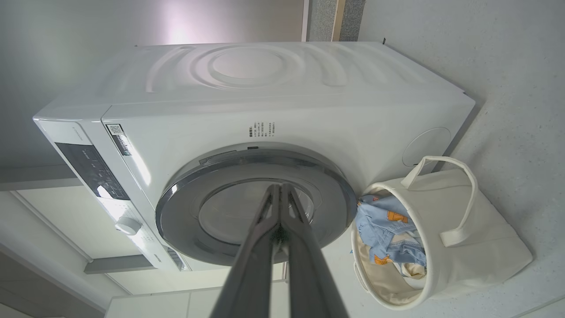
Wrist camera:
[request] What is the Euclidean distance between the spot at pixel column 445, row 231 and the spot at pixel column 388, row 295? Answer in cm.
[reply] Just about 25.8 centimetres.
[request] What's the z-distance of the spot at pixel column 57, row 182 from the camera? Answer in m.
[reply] Roughly 1.190 metres from the viewpoint.
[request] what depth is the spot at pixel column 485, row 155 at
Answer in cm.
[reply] Roughly 44.6 centimetres.
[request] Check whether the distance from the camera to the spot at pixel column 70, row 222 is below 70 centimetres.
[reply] no
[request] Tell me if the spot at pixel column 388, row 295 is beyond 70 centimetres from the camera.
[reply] no
